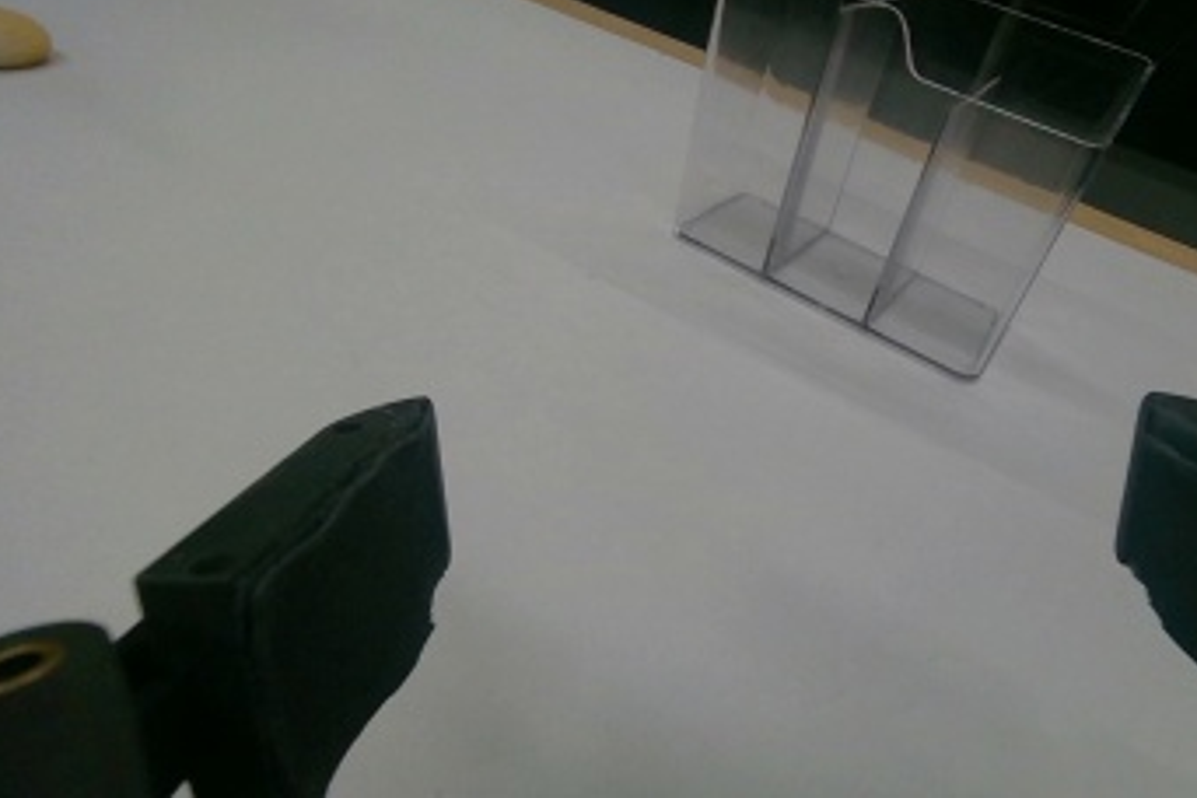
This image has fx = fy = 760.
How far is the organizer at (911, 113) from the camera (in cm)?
24.0
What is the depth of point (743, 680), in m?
0.160
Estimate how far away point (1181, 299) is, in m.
0.350
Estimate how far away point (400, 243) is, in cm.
25.3
